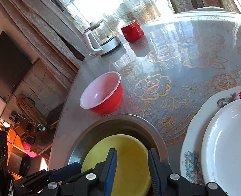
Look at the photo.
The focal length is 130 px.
> How much distance lies between the larger patterned plate at <194, 134> and point <208, 35>, point to point, in cm?
37.7
> How much distance lies between point <171, 107> and point <123, 177>, point to point, in cm?
14.7
> How much distance lies between point <44, 126> and point <131, 112>, point to point, in cm?
168.8
> How much distance lies between point <58, 112> and point <54, 56>, point to point, in cm?
67.8
> How far does point <58, 112> lie from the point of view of this shot, in cm?
139.7
> Is the camera more than 20 centimeters away from the larger patterned plate at <194, 134>? Return a boolean.
false
